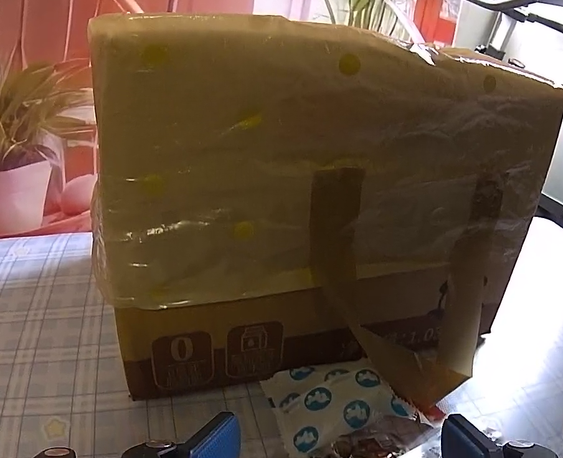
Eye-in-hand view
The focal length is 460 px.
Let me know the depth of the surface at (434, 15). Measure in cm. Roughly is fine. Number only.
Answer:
71
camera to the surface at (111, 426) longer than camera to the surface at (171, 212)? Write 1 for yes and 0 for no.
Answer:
1
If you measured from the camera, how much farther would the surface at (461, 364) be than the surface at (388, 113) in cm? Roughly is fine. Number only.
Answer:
7
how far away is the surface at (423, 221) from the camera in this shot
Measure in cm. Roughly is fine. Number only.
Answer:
28
